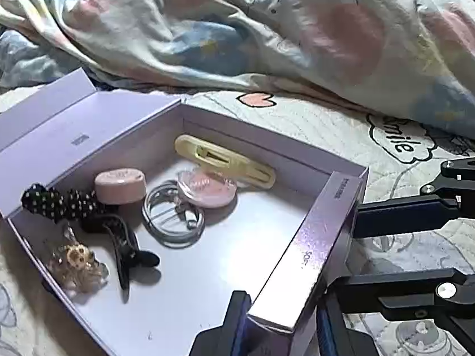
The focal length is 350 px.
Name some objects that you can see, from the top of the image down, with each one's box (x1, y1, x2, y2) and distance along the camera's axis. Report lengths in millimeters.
- yellow hair clip: [175, 134, 276, 189], 327 mm
- pink compact: [94, 168, 147, 205], 282 mm
- pink compact: [177, 168, 237, 209], 307 mm
- black polka dot scrunchie: [21, 184, 107, 222], 226 mm
- black hair clip: [80, 213, 160, 290], 252 mm

